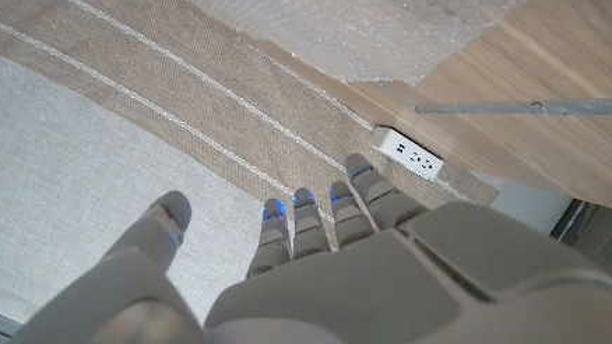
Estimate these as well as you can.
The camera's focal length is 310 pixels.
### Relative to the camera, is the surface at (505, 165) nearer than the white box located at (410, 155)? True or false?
true

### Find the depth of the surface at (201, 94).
65.9 cm

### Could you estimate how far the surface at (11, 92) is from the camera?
59.7 cm

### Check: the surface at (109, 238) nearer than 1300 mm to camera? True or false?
true

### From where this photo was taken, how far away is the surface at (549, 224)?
160.5 cm

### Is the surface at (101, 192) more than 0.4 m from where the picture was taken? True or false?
true

